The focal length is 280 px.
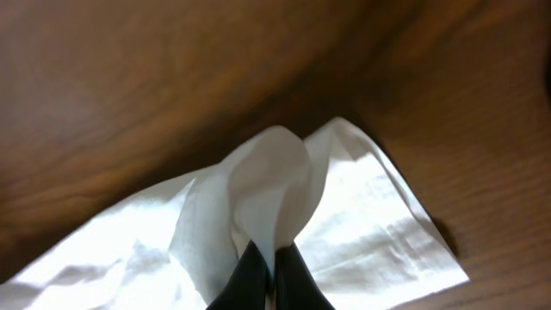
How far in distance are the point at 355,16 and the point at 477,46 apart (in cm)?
7.2

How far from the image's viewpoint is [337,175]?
18.0 cm

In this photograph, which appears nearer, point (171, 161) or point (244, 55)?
point (244, 55)

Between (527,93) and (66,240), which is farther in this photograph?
(66,240)

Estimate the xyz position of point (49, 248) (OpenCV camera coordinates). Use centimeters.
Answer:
(-22.7, 9.6, 28.1)

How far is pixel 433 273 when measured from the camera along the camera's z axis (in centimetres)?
16.6

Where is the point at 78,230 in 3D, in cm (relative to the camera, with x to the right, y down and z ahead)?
(-18.3, 7.2, 26.1)

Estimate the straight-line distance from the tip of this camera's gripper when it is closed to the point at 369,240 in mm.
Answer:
103

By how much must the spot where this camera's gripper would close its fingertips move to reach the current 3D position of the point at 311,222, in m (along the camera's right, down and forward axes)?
(0.025, 0.010, 0.088)

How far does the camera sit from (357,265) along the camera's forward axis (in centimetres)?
17.7

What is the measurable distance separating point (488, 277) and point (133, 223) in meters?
0.253

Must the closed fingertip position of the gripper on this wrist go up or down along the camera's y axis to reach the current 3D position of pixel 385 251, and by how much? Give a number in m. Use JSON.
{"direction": "down", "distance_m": 0.026}

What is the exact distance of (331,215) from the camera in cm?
18.1

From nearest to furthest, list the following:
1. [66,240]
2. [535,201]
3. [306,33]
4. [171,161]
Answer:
[535,201] < [306,33] < [171,161] < [66,240]

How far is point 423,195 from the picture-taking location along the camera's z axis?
169 millimetres

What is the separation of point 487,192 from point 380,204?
59 millimetres

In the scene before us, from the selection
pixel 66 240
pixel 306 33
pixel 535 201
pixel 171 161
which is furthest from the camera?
pixel 66 240

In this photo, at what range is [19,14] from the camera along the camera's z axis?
0.929 feet

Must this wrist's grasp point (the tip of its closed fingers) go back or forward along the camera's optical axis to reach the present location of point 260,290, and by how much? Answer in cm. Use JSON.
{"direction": "back", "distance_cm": 3.5}

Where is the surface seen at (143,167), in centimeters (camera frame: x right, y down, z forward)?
(-11.4, 1.2, 24.4)

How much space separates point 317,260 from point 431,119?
4.47 inches

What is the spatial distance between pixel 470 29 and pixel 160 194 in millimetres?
239

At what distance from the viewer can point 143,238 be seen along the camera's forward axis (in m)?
0.232

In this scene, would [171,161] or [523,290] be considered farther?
[171,161]

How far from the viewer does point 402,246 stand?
0.170 m

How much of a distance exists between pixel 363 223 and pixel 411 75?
0.096m

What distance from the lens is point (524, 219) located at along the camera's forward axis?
152mm
